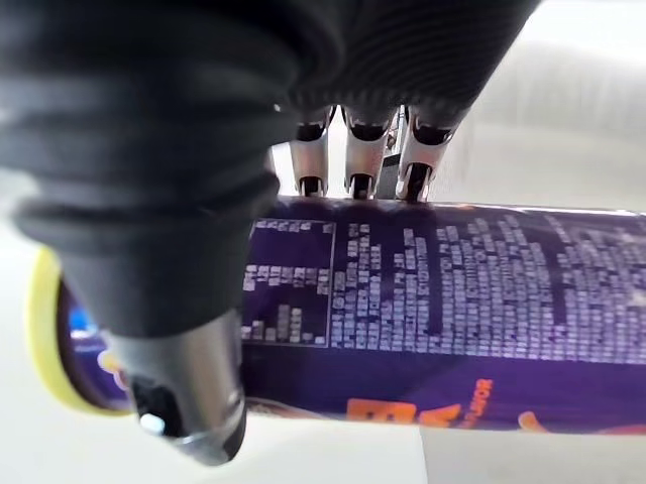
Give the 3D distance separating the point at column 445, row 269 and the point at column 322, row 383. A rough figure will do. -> 5 centimeters
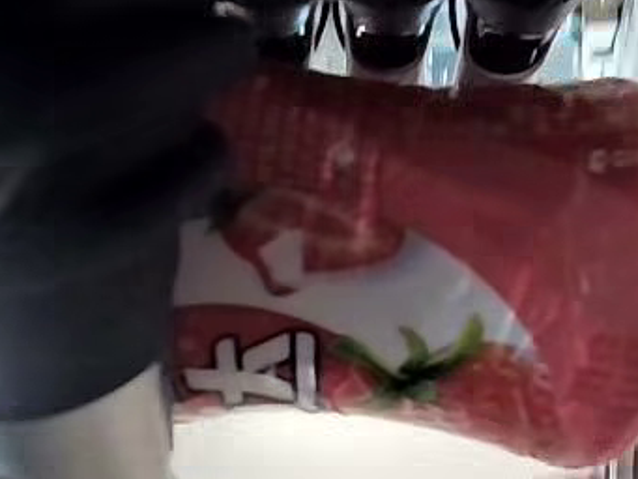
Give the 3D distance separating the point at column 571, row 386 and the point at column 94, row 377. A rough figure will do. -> 7 centimeters
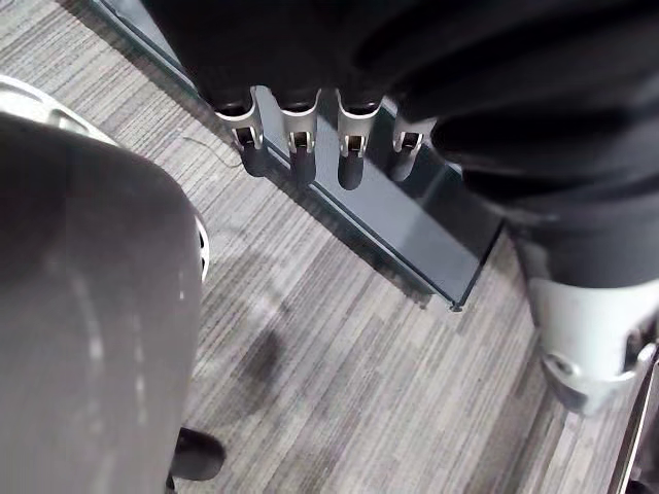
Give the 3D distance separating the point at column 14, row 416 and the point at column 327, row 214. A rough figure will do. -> 61 centimeters
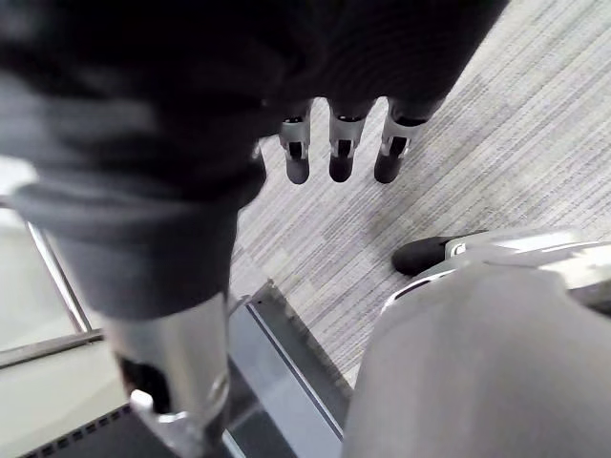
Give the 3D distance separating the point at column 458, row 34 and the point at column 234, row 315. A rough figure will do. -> 57 centimeters
